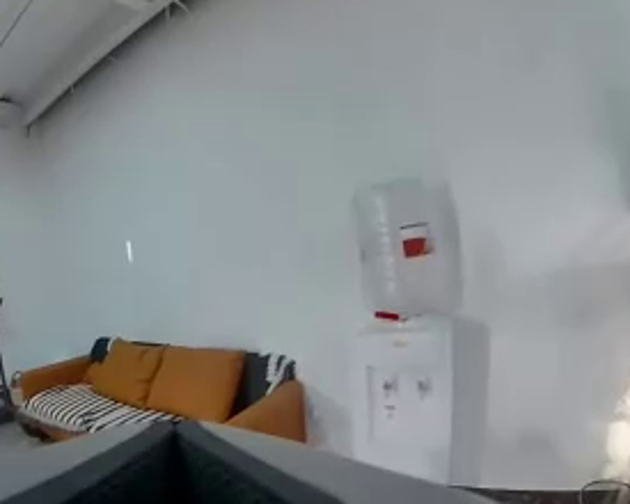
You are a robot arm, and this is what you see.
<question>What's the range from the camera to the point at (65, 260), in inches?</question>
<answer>91.8 in</answer>
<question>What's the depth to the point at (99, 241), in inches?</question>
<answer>84.1 in</answer>
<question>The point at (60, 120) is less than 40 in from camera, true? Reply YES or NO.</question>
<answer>NO</answer>
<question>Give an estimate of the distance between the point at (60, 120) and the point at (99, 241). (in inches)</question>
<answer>48.5 in</answer>
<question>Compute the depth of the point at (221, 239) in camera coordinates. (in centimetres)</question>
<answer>175.5 cm</answer>
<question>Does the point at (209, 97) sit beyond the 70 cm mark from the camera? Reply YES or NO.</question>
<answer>YES</answer>
